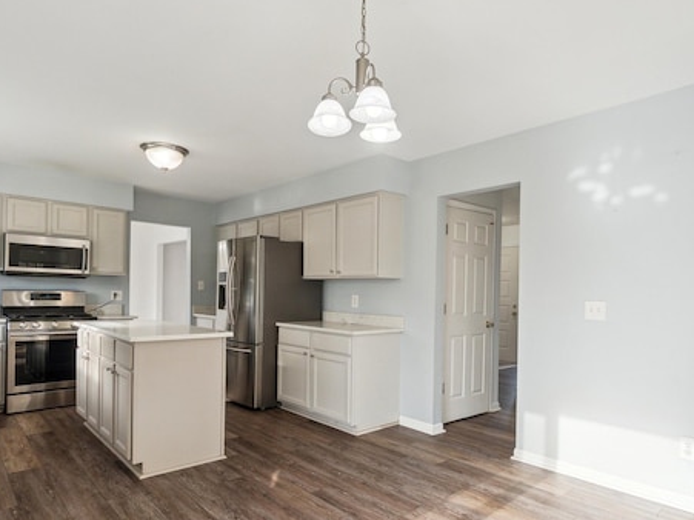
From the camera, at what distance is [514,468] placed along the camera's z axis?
3.18m

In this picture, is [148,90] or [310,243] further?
[310,243]

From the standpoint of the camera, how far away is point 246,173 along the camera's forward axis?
4.93m

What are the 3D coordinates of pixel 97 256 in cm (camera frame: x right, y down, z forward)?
(-280, -3, 521)

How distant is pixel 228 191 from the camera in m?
5.84

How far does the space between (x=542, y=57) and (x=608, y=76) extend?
0.49 metres

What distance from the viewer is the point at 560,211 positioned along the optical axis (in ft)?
10.7

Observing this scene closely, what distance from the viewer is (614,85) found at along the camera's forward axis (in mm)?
2758

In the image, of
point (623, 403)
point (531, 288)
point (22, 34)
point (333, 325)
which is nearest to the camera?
point (22, 34)

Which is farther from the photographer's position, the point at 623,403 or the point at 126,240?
the point at 126,240

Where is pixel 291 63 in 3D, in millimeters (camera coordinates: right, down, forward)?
(-300, -1061, 2571)

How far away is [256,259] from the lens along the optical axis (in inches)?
185

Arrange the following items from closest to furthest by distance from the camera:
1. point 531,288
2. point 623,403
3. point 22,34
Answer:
point 22,34 → point 623,403 → point 531,288

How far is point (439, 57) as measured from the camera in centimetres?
247

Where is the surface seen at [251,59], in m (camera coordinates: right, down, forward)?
(-0.51, -1.07, 2.54)

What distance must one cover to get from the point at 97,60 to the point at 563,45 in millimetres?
2457

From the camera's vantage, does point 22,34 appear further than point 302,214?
No

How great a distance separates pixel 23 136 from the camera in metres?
3.87

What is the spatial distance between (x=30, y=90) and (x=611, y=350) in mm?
4078

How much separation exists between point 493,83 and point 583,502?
2546 mm

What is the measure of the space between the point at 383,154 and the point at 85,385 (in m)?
3.27

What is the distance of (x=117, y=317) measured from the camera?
516cm

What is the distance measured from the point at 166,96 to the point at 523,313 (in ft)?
9.57
